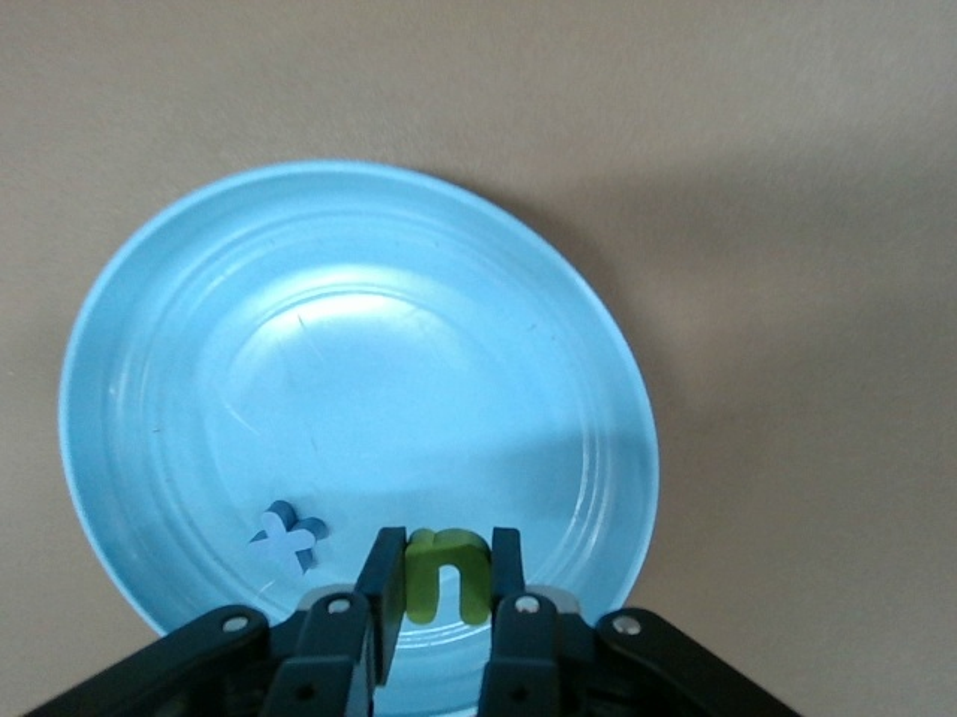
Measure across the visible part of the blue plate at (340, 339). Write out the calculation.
Physical span ≈ 18.7 cm
Edges: (61, 402), (642, 384)
Apparent span = √((642 - 61)² + (402 - 384)²) = 581 px
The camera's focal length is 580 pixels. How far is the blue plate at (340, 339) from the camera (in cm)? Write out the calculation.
Depth = focal length × physical span / apparent span = 580 × 18.7 / 581 = 18.7 cm
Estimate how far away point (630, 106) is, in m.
0.176
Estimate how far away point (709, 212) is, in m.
0.182
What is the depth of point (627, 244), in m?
0.187
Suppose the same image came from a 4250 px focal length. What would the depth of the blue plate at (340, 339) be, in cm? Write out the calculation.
Depth = focal length × physical span / apparent span = 4250 × 18.7 / 581 = 136.8 cm
